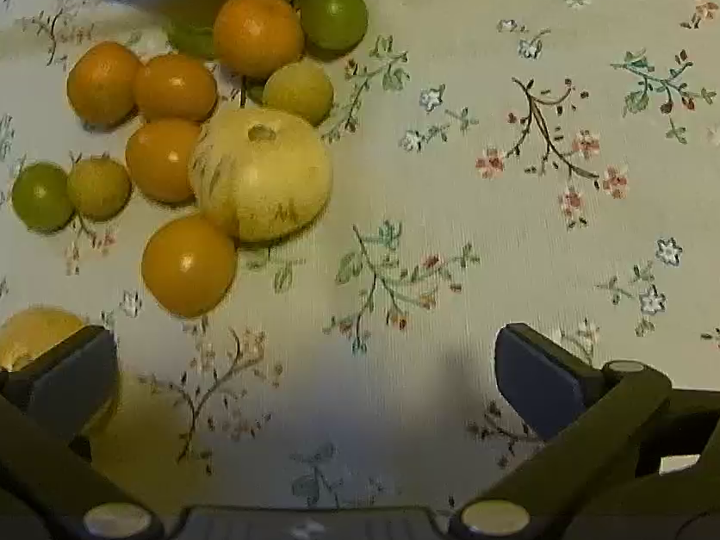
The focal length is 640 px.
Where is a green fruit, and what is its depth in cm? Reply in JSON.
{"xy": [40, 195], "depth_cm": 25.6}
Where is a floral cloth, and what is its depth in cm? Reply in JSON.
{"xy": [666, 95], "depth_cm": 21.0}
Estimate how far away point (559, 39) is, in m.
0.233
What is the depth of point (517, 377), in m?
0.120
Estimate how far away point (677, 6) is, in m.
0.223
